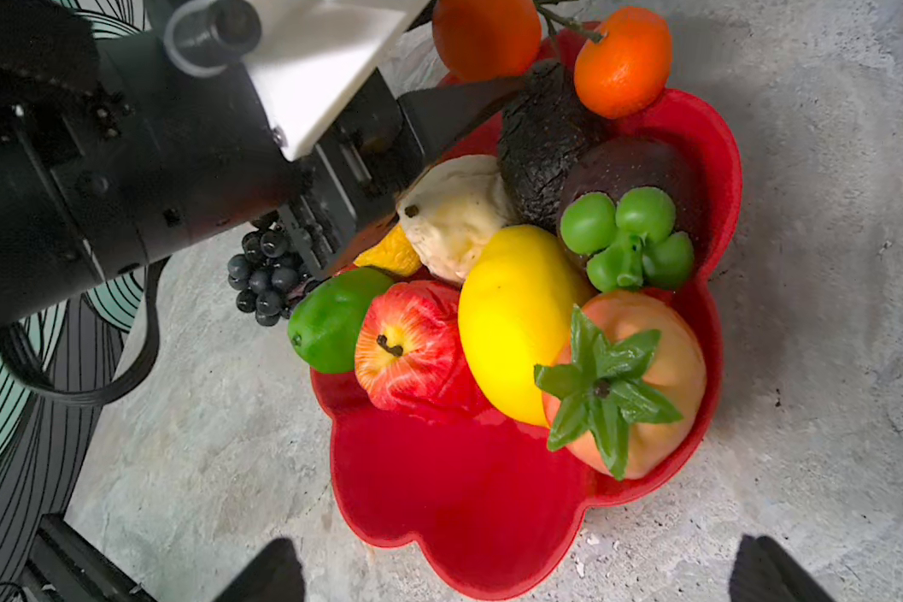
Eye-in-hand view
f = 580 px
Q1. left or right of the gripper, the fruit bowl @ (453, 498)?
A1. Left

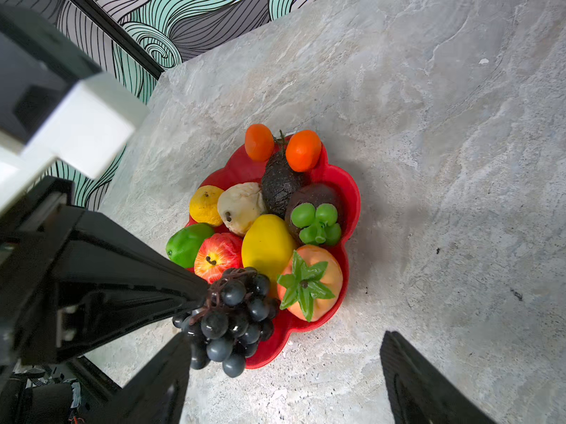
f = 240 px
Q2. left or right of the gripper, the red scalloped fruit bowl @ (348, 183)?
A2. Right

